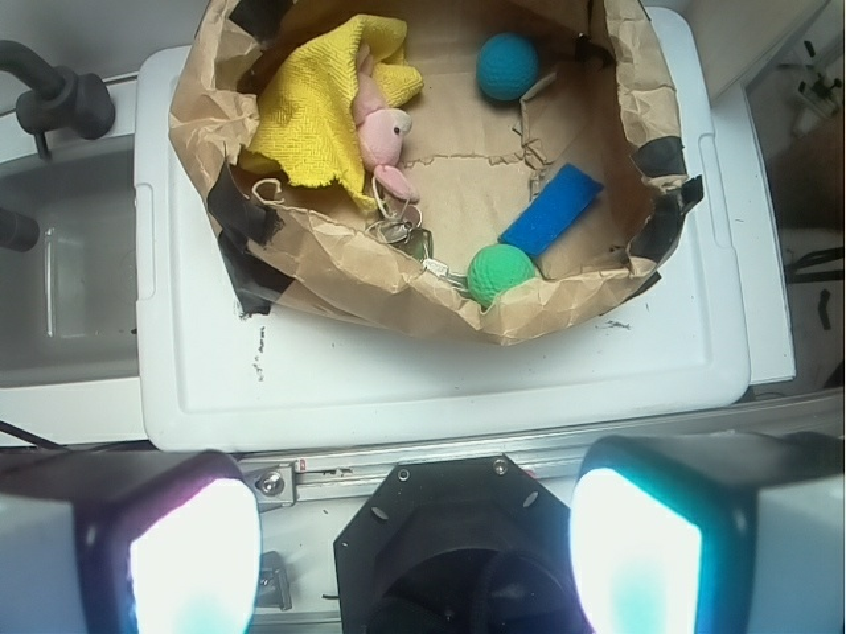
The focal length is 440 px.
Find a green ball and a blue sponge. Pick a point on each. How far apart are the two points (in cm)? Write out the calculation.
Green ball: pixel (501, 274), depth ≈ 25.8 cm
Blue sponge: pixel (550, 210), depth ≈ 27.5 cm
Offset in the image plane ≈ 5.6 cm
Depth offset = 27.5 − 25.8 = 1.7 cm
Distance = √(offset in the image plane² + depth offset²) = √(5.6² + 1.7²) = 5.9 cm
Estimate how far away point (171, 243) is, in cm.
29.3
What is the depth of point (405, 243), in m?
0.292
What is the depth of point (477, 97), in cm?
30.5
